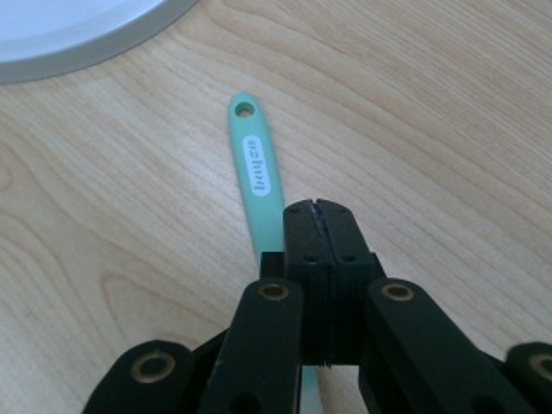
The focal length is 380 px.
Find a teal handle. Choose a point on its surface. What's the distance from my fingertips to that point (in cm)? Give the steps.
Where the fingertips would meet: at (311, 235), depth ≈ 11.2 cm
Teal handle: at (254, 150), depth ≈ 13.7 cm
Forward = object depth − fingertip depth = 13.7 − 11.2 = 2.5 cm
Right of the fingertips ≈ -1.9 cm
Down from the fingertips ≈ -2.9 cm
Distance = √(forward² + right² + down²) = √(2.5² + (-1.9)² + (-2.9)²) = 4.3 cm
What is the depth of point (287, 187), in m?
0.14
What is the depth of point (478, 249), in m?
0.13
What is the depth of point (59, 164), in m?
0.14
